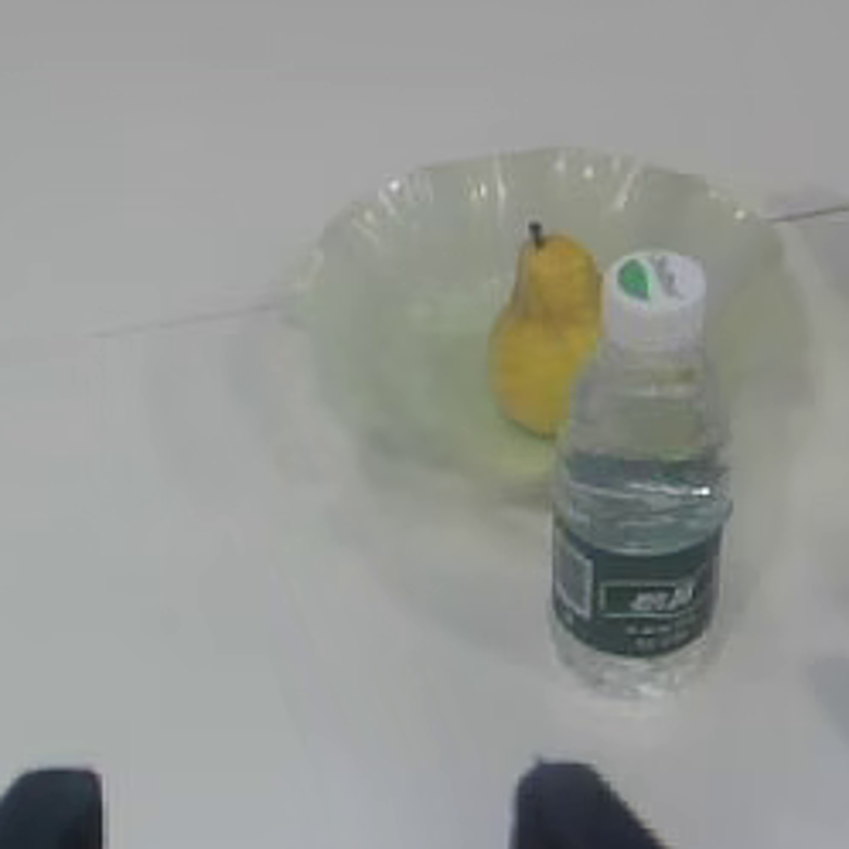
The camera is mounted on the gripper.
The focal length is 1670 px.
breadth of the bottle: 6 cm
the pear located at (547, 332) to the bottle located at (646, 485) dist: 15 cm
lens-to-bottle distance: 55 cm
